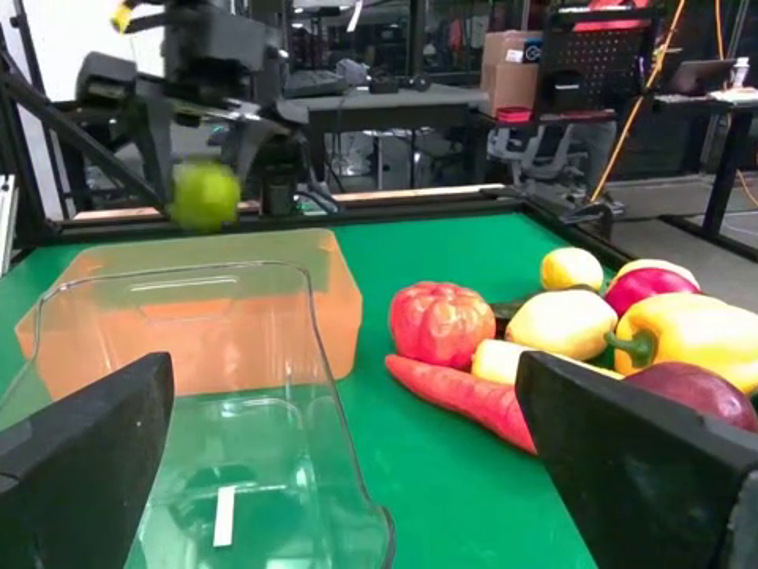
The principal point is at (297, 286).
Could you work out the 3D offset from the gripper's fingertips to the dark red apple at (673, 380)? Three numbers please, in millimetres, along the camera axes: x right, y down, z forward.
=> (195, 34, 177)
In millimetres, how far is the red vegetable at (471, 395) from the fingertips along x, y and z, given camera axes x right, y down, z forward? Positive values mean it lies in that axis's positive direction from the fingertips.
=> (97, 53, 228)
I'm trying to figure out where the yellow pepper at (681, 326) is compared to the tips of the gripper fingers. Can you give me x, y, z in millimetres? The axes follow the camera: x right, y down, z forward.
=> (229, 7, 217)
